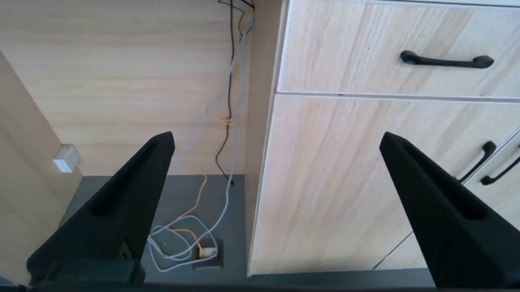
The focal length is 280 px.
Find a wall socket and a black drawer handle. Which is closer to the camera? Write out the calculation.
Wall socket: at (65, 158), depth ≈ 107.1 cm
Black drawer handle: at (447, 60), depth ≈ 34.5 cm
Depths: 34.5 < 107.1
Answer: black drawer handle
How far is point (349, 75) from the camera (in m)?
0.357
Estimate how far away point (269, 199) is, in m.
0.571
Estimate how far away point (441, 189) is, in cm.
9.8
